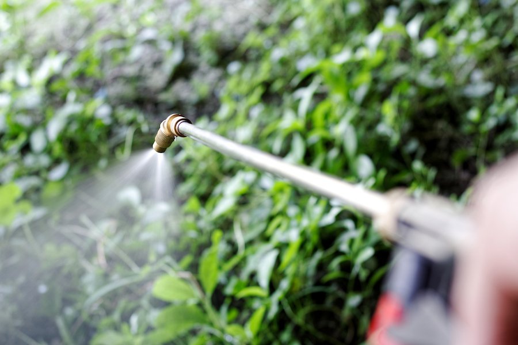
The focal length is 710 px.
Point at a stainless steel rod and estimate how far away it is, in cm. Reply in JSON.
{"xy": [293, 172], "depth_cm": 47.1}
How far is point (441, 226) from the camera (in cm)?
39.1
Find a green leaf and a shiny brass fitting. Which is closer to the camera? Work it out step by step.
Green leaf: at (209, 270), depth ≈ 80.4 cm
Shiny brass fitting: at (168, 132), depth ≈ 61.4 cm
Depths: 61.4 < 80.4
Answer: shiny brass fitting
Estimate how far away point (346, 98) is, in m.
1.065
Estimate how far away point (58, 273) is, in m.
1.045
